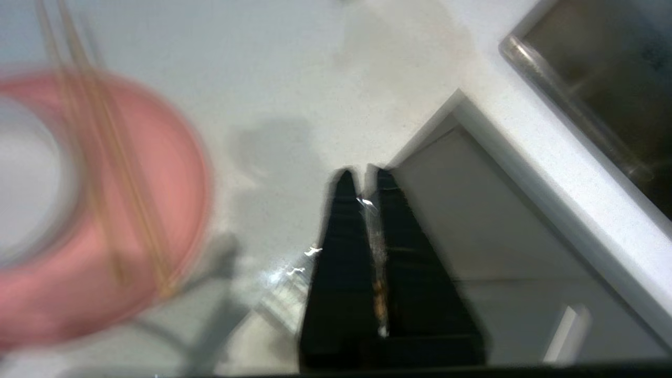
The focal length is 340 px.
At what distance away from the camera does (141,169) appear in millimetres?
284

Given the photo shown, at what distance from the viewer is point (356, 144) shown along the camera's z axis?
1.134ft

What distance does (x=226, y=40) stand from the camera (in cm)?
33.4

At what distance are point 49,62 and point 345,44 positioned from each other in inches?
10.72

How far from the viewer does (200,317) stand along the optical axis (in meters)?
0.267

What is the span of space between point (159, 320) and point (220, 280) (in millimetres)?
52

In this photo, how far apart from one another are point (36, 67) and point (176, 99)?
107 millimetres

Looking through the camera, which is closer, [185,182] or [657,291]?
[185,182]

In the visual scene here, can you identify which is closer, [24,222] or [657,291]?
[24,222]

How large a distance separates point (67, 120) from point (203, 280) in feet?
0.559

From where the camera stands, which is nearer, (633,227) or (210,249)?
(210,249)

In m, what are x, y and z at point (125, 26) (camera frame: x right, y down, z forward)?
(-0.191, -0.152, 0.309)

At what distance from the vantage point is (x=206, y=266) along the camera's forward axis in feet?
0.910

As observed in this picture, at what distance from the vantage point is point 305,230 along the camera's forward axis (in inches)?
12.02

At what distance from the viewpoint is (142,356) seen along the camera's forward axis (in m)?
0.250

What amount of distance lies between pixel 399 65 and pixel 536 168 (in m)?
0.209

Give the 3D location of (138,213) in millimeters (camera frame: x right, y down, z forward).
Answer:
(-158, 16, 275)

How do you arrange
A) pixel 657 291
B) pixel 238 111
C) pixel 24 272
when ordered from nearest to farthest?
pixel 24 272 < pixel 238 111 < pixel 657 291

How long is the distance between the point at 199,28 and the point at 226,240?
0.682 ft

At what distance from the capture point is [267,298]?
11.10 inches

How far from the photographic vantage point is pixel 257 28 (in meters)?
0.349

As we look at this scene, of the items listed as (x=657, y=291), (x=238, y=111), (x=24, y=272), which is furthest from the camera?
(x=657, y=291)

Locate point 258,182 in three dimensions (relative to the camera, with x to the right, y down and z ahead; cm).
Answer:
(-6.9, -0.9, 30.7)
